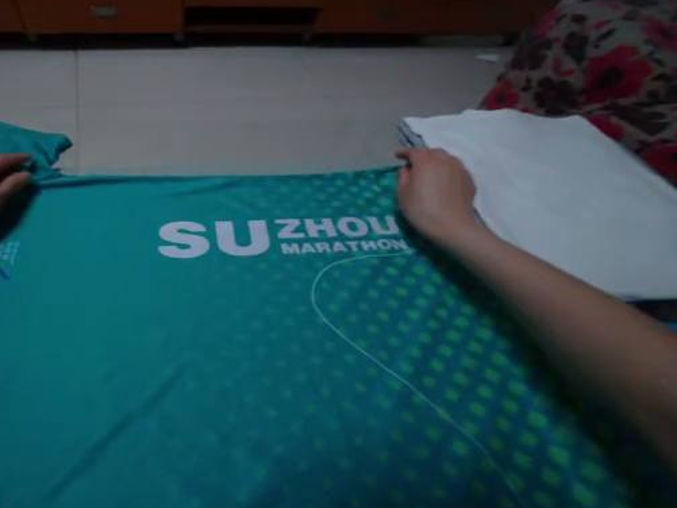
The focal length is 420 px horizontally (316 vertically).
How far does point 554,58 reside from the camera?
0.902 meters

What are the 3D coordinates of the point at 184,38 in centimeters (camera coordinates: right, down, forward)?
(-54.0, -103.0, 130.2)

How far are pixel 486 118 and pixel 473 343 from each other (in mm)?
399

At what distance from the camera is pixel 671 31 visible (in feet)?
2.782

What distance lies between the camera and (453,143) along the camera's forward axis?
54.7 cm

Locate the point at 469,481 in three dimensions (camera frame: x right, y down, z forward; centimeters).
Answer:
(7.7, 19.0, 33.7)

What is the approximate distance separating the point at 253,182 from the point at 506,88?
35.62 inches

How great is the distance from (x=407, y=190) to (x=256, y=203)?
15.0 cm

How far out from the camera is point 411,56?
5.471ft

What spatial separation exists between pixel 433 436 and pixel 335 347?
9.5cm

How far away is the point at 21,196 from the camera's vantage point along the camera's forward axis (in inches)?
13.22

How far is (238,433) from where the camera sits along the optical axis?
11.93 inches

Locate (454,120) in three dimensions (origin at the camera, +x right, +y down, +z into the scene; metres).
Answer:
(0.150, -0.236, 0.573)

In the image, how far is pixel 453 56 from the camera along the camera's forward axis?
1.709 metres

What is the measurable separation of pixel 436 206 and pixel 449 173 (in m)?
0.048

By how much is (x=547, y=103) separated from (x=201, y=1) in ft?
3.565

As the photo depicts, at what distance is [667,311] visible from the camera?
2.880 feet

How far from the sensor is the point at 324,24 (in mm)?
1379
